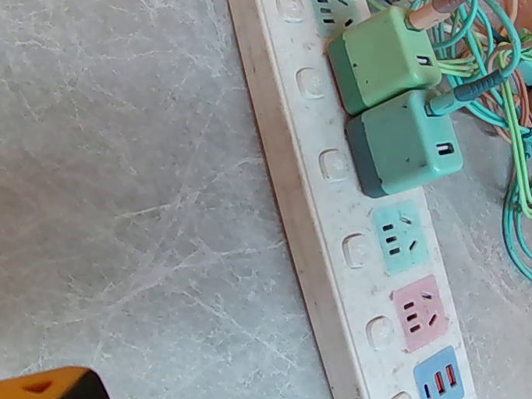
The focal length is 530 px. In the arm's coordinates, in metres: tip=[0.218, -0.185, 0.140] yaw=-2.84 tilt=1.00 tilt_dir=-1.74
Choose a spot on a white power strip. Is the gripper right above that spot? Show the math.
White power strip: at (367, 257)
Going straight down, the gripper lands at: (106, 343)
Error right in the image ≈ 0.112 m
Error up in the image ≈ 0.045 m
Image right, in the arm's axes = (cos(yaw), sin(yaw)) = (cos(-2.84), sin(-2.84)) = (-0.955, -0.297)
Image up, in the arm's axes = (-sin(yaw), cos(yaw)) = (0.297, -0.955)
Move = error right × image right + error up × image up = 0.112 × (-0.955, -0.297) + 0.045 × (0.297, -0.955) = (-0.094, -0.076) m
Target = tip + move = (0.218, -0.185) + (-0.094, -0.076) = (0.124, -0.261) m
Length of the move = √((-0.094)² + (-0.076)²) = 0.121 m
Lined up (within 0.02 m)? 0.121 ≥ 0.02, so no
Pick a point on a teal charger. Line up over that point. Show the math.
Teal charger: at (402, 146)
Going straight down, the gripper lands at: (106, 343)
Error right in the image ≈ 0.107 m
Error up in the image ≈ 0.090 m
Image right, in the arm's axes = (cos(yaw), sin(yaw)) = (cos(-2.84), sin(-2.84)) = (-0.955, -0.297)
Image up, in the arm's axes = (-sin(yaw), cos(yaw)) = (0.297, -0.955)
Move = error right × image right + error up × image up = 0.107 × (-0.955, -0.297) + 0.090 × (0.297, -0.955) = (-0.075, -0.118) m
Target = tip + move = (0.218, -0.185) + (-0.075, -0.118) = (0.143, -0.303) m
Length of the move = √((-0.075)² + (-0.118)²) = 0.140 m
Lined up before the move (within 0.02 m)? 0.140 ≥ 0.02, so no
